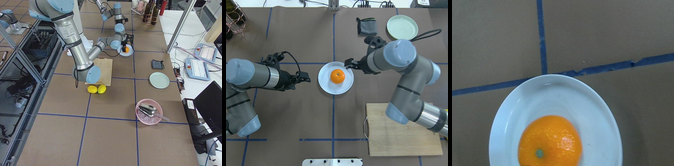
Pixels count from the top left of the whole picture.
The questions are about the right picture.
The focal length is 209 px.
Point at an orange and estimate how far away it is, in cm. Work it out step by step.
Position in the image: (550, 141)
Edge pixels: (519, 140), (581, 140)
Size in the image = 581 − 519 = 62 px
Physical size ≈ 7.5 cm
Distance = focal length × physical size ÷ size in the image = 209 × 7.5 ÷ 62 = 25.3 cm
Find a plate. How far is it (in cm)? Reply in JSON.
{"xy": [580, 98], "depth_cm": 27.8}
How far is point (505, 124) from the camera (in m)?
0.309
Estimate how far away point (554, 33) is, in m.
0.320
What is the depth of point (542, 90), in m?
0.298
